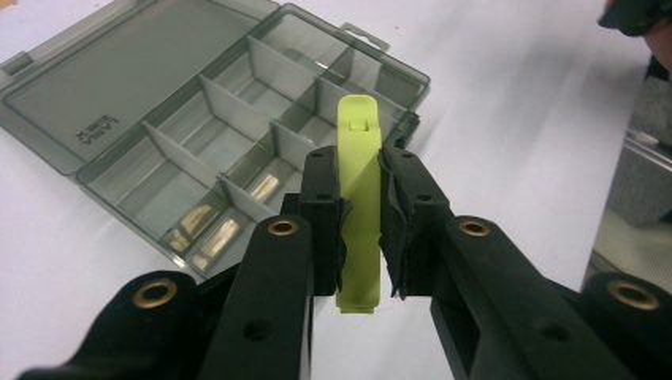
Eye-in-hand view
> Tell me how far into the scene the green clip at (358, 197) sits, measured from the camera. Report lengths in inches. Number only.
3.8
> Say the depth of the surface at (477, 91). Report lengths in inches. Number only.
11.9
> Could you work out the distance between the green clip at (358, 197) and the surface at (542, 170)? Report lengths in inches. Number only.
9.3
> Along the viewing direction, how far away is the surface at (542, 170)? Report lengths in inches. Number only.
10.6
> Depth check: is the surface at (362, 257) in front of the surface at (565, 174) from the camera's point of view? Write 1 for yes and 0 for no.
1
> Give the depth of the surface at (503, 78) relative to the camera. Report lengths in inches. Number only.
12.3
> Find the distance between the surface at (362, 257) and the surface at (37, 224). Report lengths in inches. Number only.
9.1
